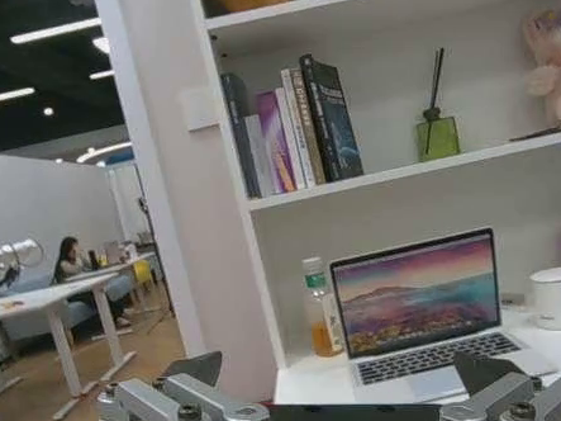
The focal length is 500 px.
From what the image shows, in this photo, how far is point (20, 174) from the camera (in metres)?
5.757

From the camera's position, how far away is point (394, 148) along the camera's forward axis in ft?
3.831

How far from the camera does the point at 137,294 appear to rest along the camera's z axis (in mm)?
6147

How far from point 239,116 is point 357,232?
0.397m

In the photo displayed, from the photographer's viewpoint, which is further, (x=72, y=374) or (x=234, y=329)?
(x=72, y=374)

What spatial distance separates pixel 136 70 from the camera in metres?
1.190

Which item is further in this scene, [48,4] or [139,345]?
[48,4]

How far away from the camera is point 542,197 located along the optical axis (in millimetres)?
1159

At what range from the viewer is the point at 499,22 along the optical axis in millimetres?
1144

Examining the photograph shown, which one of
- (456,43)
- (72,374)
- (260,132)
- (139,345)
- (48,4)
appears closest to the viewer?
(260,132)

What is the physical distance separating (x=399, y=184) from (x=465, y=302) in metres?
0.325

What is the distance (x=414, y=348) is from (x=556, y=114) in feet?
1.941

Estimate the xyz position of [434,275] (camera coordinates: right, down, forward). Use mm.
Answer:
(273, 116, 860)

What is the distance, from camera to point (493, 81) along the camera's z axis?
115.2cm

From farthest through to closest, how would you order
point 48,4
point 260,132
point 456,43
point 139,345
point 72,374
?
point 48,4 > point 139,345 > point 72,374 > point 456,43 > point 260,132

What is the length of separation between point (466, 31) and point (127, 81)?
2.580 ft

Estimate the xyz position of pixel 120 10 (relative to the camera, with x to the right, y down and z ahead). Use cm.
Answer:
(-36.1, -45.3, 119.5)

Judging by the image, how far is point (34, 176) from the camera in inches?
219.37

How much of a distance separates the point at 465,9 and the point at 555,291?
0.670 metres

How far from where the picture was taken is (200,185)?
1199 mm

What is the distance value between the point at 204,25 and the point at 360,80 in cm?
39.6

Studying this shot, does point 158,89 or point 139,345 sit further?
point 139,345

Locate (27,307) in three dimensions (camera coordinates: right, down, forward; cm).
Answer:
(-146.4, 56.6, 294.7)
